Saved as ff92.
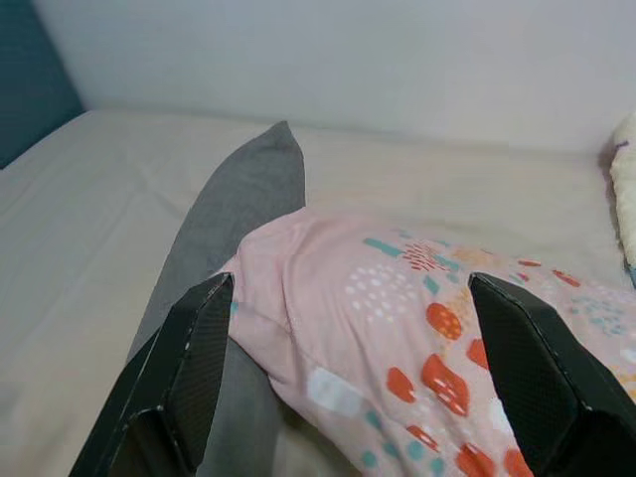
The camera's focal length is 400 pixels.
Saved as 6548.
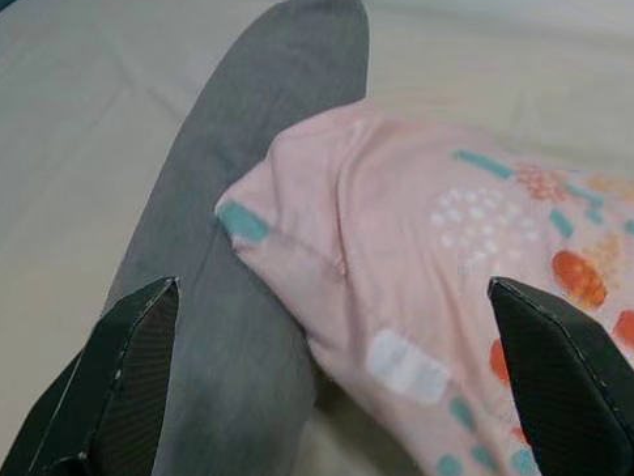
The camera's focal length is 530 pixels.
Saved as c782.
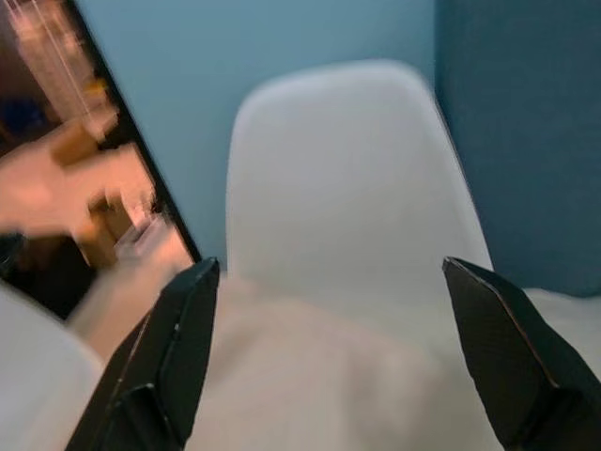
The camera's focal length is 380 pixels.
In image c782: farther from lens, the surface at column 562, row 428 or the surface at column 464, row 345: the surface at column 464, row 345
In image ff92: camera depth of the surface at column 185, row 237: 0.42 metres
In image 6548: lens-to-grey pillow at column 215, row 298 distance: 0.30 metres
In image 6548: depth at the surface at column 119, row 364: 0.08 metres
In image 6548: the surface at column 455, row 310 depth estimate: 0.27 metres
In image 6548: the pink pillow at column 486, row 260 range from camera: 0.28 metres
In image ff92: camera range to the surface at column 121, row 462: 0.06 metres
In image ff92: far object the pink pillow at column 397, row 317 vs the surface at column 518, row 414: the pink pillow at column 397, row 317
